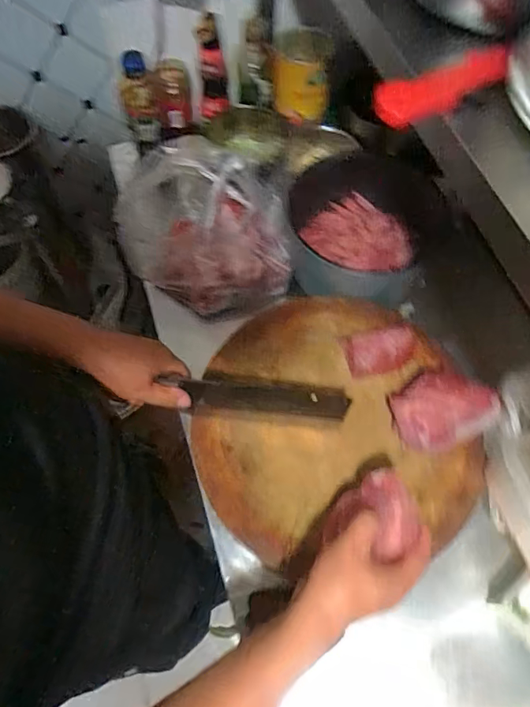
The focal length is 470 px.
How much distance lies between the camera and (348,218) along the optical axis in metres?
0.808

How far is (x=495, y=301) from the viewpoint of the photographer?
825 mm

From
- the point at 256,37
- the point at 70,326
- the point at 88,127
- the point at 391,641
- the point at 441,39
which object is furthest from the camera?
the point at 88,127

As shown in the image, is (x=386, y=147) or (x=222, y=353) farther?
(x=386, y=147)

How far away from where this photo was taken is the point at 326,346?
2.180ft

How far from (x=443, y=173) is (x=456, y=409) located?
360mm

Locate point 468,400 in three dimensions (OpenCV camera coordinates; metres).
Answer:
(0.240, 0.055, 0.559)

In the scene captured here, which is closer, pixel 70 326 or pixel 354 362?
pixel 70 326

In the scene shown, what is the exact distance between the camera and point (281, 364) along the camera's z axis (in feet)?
2.176

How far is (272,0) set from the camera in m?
0.734

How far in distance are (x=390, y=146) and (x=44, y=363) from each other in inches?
23.14

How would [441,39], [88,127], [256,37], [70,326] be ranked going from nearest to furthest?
[70,326], [441,39], [256,37], [88,127]

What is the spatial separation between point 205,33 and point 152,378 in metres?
0.633

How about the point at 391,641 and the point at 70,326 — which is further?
the point at 391,641

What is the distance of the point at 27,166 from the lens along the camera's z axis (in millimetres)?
1024

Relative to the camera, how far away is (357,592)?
0.410 meters

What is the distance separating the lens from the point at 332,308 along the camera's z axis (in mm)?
681

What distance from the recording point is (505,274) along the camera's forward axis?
78.2 centimetres

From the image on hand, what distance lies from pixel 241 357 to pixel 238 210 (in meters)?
0.260

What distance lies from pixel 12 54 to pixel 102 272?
47.1cm

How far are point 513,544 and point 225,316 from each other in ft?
1.644

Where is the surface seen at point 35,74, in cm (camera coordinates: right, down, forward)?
(-46.0, -55.8, 94.8)

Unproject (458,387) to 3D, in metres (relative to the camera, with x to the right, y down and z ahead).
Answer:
(0.233, 0.040, 0.571)
